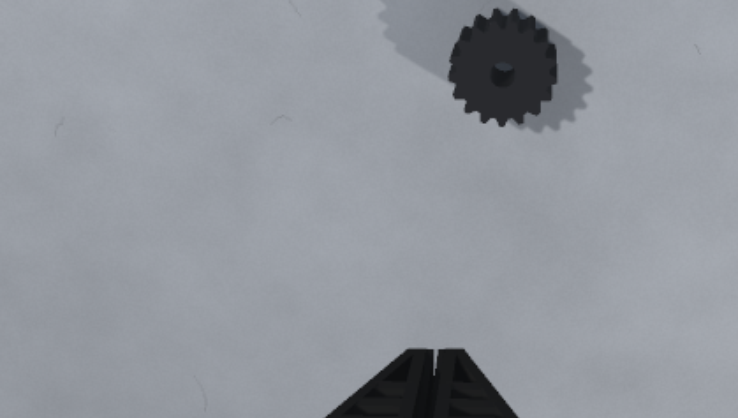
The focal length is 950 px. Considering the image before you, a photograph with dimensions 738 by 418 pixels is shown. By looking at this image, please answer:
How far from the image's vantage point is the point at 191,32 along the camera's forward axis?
264 mm

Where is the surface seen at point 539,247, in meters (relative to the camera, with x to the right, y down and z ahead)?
(0.050, 0.011, 0.273)

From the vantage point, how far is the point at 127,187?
0.943 ft

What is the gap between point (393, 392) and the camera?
0.128 meters

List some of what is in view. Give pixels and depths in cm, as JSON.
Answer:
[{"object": "gear", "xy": [497, 83], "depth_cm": 24.2}]

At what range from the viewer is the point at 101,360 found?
0.316 meters

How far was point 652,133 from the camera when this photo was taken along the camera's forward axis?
25.3 centimetres

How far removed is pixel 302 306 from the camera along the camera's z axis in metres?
0.295

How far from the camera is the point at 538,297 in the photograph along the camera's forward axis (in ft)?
0.918

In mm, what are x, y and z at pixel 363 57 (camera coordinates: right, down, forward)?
(-1, -41, 258)

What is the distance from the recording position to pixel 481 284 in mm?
281
